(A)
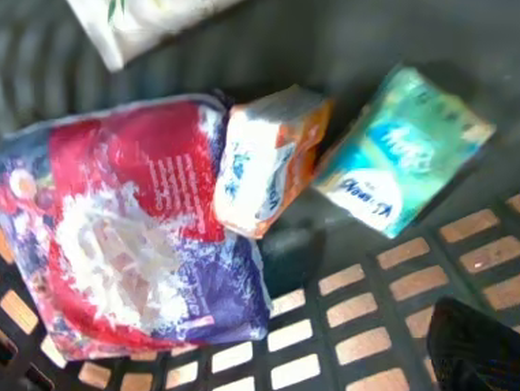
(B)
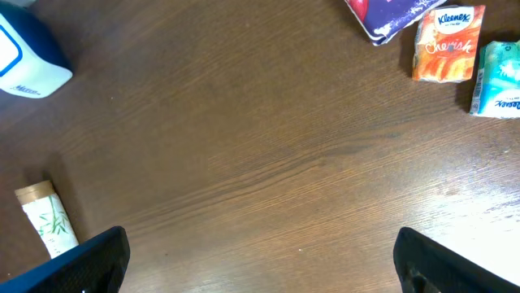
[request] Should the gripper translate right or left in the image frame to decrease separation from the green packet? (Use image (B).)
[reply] Right.
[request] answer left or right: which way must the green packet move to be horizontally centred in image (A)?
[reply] Left.
